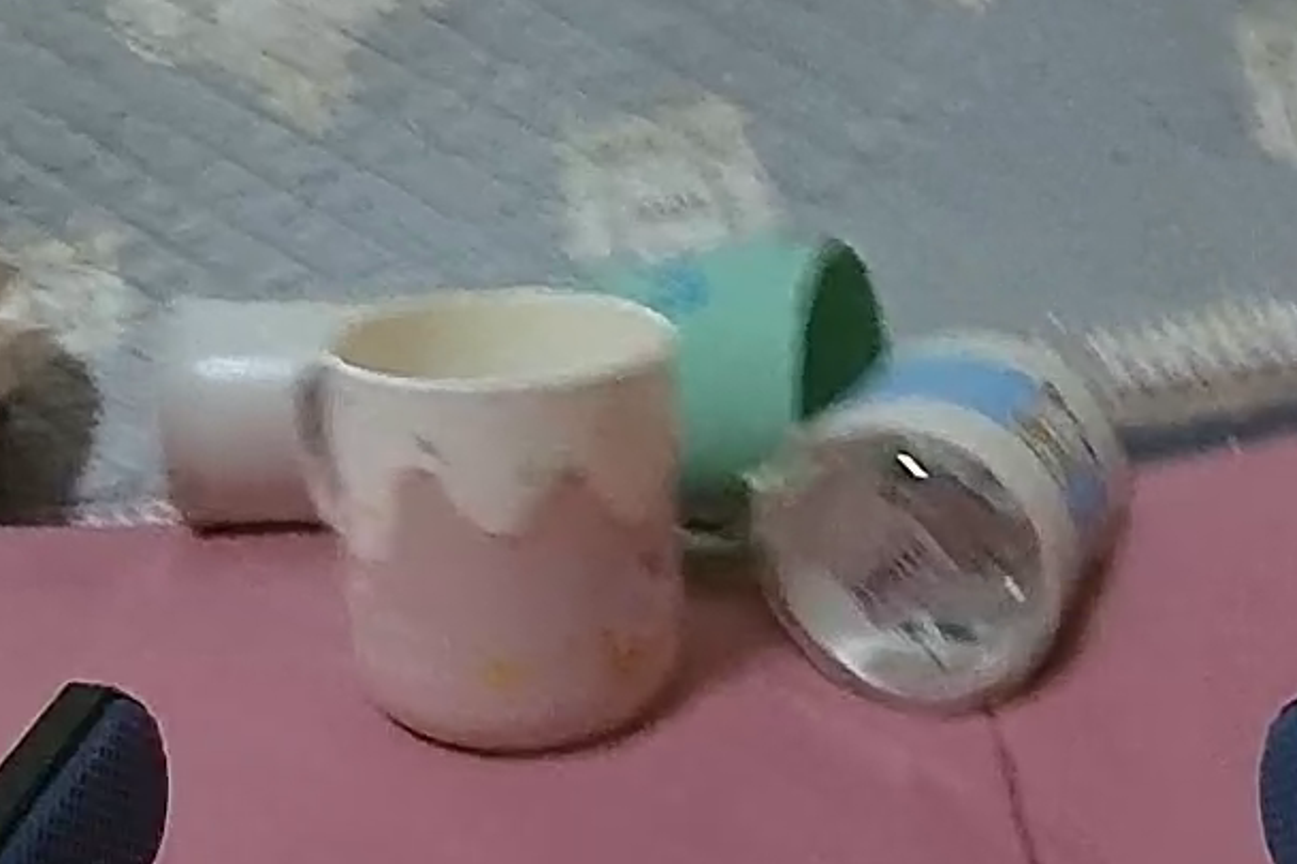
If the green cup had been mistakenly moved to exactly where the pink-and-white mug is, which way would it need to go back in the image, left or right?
Right.
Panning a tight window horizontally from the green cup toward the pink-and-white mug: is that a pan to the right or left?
Left.
